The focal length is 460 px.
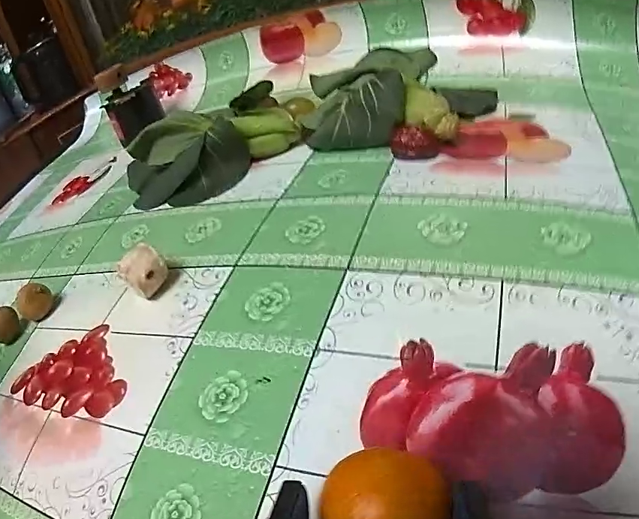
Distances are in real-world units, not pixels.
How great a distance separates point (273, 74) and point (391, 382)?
1.329ft

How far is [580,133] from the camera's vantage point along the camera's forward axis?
272mm

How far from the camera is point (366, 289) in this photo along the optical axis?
195mm

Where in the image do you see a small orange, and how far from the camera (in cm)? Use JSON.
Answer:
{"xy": [387, 510], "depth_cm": 9.4}

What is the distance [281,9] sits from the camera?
1.112m

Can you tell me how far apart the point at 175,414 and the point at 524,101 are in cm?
32.2

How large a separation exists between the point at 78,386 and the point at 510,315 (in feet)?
0.648

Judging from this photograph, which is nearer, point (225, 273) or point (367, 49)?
point (225, 273)

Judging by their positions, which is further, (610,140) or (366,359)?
(610,140)

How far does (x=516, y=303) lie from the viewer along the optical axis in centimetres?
17.0

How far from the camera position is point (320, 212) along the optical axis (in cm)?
25.1

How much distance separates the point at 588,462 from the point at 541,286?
79 mm

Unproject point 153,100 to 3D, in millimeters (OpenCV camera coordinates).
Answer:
(-176, -178, 456)

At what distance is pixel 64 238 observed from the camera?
33.6 centimetres

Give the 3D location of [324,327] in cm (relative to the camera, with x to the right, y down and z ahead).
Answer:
(0.2, 2.7, 18.4)

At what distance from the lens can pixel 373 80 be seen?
0.916ft

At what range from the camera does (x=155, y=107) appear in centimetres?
46.1

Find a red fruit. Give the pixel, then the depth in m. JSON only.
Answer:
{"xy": [414, 142], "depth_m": 0.270}

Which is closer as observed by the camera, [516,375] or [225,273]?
[516,375]
